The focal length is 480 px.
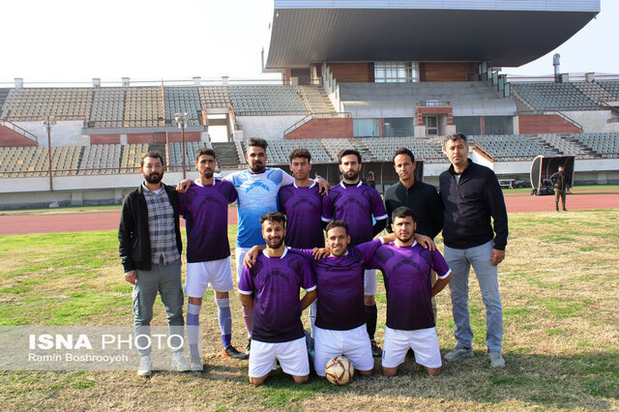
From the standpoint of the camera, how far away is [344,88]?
153 feet

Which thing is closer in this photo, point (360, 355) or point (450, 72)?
point (360, 355)

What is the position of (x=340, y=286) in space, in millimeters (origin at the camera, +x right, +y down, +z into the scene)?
(317, 814, 4816)

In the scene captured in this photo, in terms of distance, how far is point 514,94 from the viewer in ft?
163

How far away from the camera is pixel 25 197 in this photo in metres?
35.8

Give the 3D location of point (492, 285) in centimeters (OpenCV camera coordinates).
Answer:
(196, 85, 511)

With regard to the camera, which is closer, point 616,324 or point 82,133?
point 616,324

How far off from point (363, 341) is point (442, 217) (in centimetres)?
173

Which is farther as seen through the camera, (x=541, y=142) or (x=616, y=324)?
(x=541, y=142)

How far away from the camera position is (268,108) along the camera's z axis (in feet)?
150

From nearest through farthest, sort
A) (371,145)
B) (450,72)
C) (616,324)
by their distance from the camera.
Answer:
(616,324)
(371,145)
(450,72)

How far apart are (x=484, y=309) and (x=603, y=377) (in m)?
2.34

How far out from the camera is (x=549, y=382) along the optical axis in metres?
4.46

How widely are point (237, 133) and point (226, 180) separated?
122ft

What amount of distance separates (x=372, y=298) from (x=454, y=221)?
127cm

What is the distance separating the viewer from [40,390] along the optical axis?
4641 millimetres

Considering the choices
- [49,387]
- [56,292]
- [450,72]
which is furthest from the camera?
[450,72]

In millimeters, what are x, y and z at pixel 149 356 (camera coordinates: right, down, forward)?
(-1682, 1580, 5023)

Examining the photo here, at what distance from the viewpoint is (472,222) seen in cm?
511

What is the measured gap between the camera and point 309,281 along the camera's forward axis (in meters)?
4.83

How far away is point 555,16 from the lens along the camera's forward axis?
41.2 meters

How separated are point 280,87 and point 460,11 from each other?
752 inches

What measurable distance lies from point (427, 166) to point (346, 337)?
33557 millimetres
